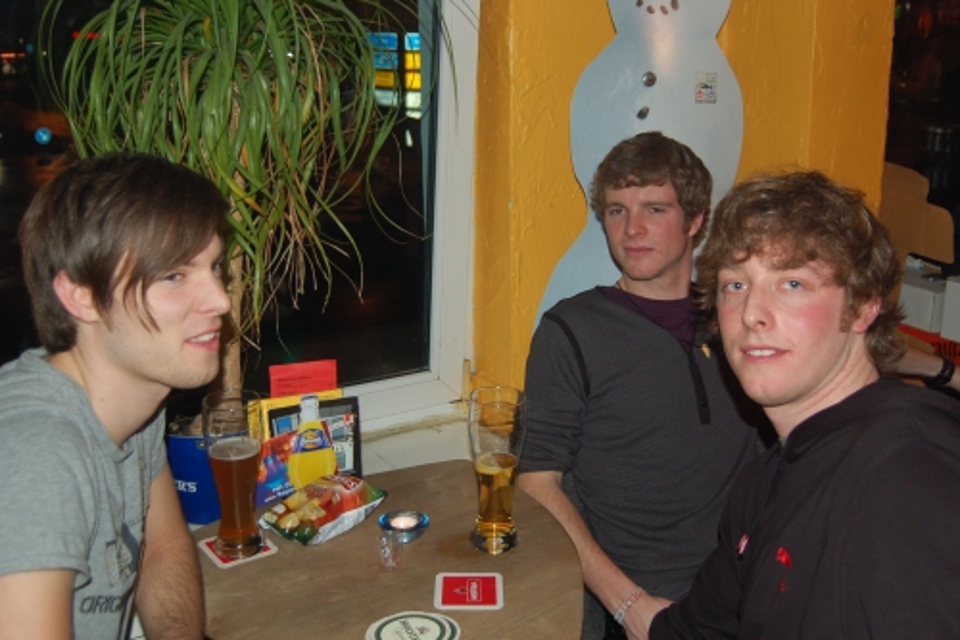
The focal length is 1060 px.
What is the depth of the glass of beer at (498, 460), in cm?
156.0
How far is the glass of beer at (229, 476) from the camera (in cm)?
153.1
